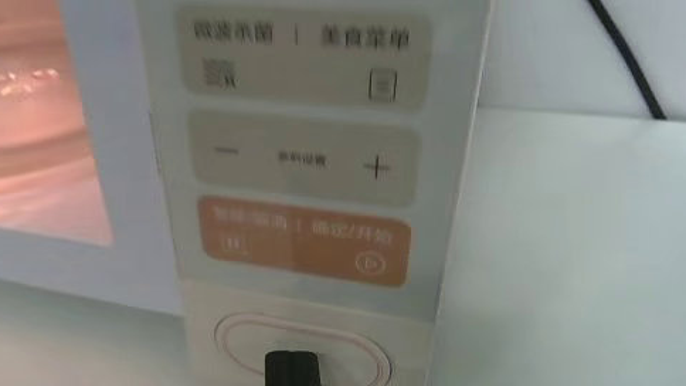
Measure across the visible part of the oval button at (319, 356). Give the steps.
Actual size ≈ 5.7 cm
Endpoints: (216, 334), (389, 371)
Size in the image = √((389 - 216)² + (371 - 334)²) = 177 px
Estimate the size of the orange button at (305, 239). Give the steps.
Actual size ≈ 5.9 cm
Endpoints: (200, 224), (408, 255)
Size in the image = √((408 - 200)² + (255 - 224)²) = 210 px
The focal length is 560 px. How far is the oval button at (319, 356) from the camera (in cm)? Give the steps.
Depth = focal length · actual size / size in the image = 560 · 5.7 / 177 = 18.0 cm
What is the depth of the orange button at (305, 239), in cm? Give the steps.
Depth = focal length · actual size / size in the image = 560 · 5.9 / 210 = 15.7 cm
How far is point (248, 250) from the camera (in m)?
0.162
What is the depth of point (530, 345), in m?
0.232
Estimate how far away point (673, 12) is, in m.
0.359
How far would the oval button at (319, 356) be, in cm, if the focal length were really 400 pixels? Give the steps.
Depth = focal length · actual size / size in the image = 400 · 5.7 / 177 = 12.9 cm
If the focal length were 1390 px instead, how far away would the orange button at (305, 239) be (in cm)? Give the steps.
Depth = focal length · actual size / size in the image = 1390 · 5.9 / 210 = 39.1 cm
